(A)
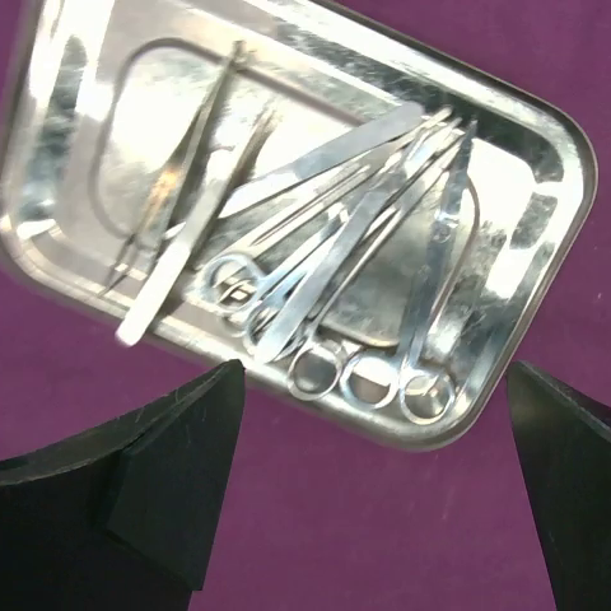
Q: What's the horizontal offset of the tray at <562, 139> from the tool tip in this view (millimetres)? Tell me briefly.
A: 78 mm right, roughly.
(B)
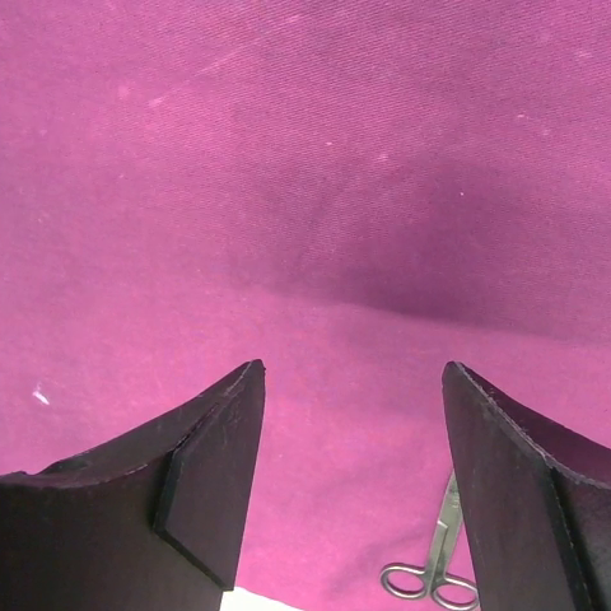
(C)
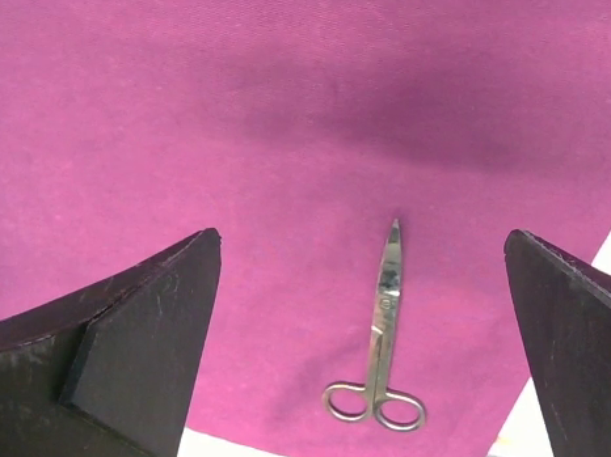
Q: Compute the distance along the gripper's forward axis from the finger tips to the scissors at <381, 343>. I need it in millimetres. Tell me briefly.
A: Around 13 mm to go.
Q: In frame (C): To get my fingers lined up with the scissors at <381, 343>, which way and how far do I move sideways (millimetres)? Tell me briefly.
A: Something like 8 mm right.
